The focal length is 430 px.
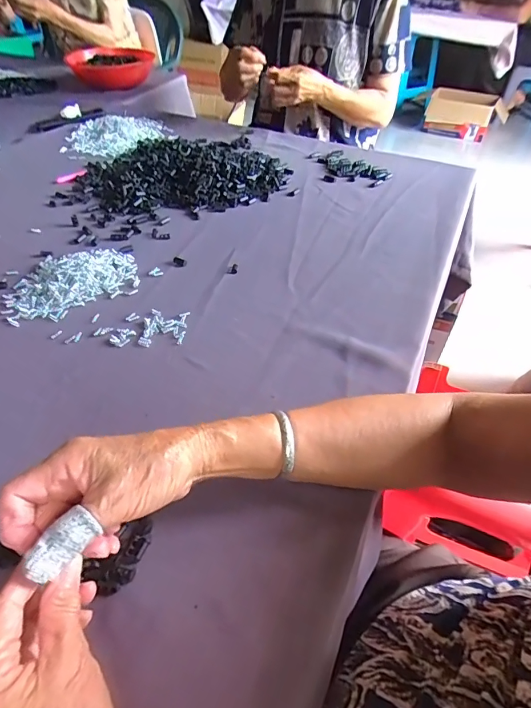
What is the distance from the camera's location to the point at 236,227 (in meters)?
0.666

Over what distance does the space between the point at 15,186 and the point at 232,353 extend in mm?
575

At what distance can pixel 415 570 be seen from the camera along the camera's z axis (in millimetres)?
404

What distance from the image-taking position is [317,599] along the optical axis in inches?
12.39

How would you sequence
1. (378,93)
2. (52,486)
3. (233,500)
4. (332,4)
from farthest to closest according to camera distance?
(378,93), (332,4), (233,500), (52,486)

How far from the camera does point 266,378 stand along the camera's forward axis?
1.510 feet

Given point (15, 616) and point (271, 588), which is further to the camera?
point (271, 588)

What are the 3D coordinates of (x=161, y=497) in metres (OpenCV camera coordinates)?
(-0.068, 0.094, 0.277)

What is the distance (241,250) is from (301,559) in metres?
0.436

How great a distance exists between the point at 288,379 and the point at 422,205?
47.8 cm

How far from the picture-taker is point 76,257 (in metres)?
0.562

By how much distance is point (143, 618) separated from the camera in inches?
11.69

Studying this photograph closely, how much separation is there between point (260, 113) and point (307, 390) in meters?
0.914

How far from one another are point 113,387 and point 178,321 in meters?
0.116

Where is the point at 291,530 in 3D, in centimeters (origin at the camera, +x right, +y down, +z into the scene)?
(2.1, 14.1, 34.0)

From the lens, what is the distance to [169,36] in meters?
1.545

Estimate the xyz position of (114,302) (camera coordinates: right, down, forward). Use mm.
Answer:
(-191, -66, 539)

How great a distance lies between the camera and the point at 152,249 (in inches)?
24.41

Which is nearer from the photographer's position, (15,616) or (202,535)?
(15,616)

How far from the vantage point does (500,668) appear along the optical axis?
0.231 metres

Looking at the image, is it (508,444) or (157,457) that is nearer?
(157,457)

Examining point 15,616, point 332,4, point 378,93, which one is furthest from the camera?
point 378,93

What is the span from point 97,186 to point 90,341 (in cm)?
39.3
